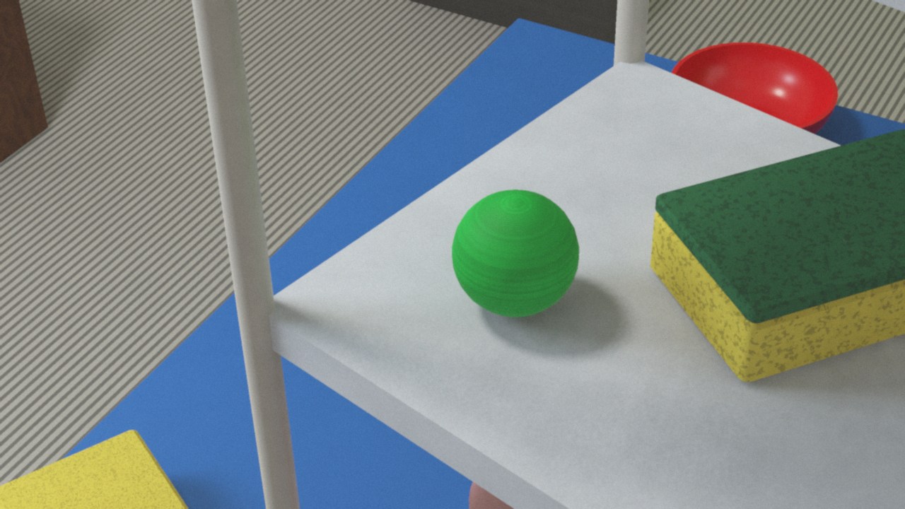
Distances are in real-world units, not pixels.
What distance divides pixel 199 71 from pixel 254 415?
181.3 cm

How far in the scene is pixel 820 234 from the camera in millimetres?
489

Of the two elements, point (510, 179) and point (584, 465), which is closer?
point (584, 465)

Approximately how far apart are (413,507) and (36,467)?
103.2 centimetres

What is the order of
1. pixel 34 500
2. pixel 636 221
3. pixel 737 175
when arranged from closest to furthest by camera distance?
pixel 737 175, pixel 636 221, pixel 34 500

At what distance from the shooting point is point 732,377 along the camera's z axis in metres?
0.48

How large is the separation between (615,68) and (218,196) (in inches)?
57.91

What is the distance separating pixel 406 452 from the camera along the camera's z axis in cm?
77.0

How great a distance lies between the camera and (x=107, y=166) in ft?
6.91

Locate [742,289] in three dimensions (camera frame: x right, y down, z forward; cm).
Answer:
(9.1, 1.1, 46.9)

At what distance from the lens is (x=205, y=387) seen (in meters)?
0.81

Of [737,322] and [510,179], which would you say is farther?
[510,179]

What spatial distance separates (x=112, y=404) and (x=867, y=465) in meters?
1.39

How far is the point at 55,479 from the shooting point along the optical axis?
71.1 centimetres

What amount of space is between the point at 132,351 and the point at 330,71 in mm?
653

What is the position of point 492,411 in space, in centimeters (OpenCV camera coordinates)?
(1.3, 5.0, 47.4)

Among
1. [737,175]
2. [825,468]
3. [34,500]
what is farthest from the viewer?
[34,500]

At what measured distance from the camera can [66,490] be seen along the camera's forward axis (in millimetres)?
706

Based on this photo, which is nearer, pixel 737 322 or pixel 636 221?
pixel 737 322

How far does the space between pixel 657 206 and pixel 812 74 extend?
0.52 metres

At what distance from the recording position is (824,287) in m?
0.47

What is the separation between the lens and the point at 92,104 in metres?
2.23

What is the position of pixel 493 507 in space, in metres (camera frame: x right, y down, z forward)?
(0.016, 0.096, 0.567)
